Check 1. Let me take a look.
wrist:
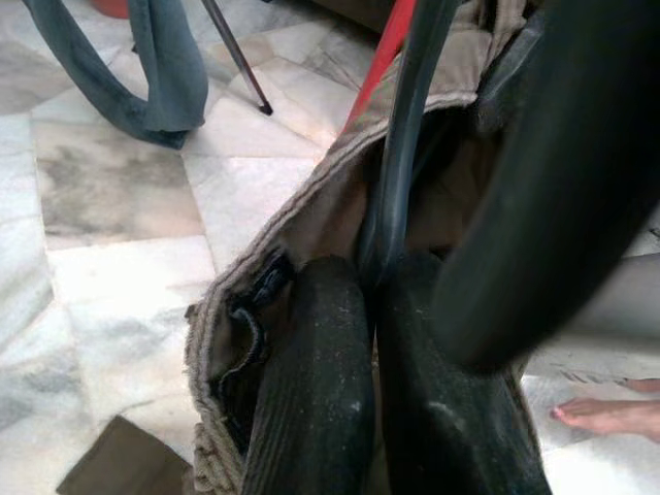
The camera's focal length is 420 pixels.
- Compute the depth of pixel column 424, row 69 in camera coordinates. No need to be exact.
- approximately 3 inches
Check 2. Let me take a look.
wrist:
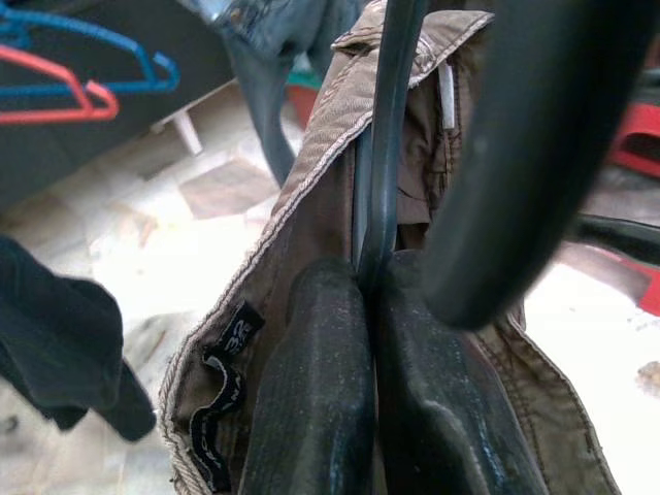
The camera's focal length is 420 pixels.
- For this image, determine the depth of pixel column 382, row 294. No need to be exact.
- approximately 3 inches
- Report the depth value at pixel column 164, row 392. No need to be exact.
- approximately 3 inches
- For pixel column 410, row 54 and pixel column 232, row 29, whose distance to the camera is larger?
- pixel column 232, row 29
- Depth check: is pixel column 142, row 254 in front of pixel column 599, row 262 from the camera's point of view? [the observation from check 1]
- no
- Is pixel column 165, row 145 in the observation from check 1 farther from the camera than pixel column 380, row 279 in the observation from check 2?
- yes
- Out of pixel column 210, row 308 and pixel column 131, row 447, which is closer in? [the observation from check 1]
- pixel column 210, row 308
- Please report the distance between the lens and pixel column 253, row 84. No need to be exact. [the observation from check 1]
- approximately 43 inches
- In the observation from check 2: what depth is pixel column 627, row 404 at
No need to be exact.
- approximately 31 inches
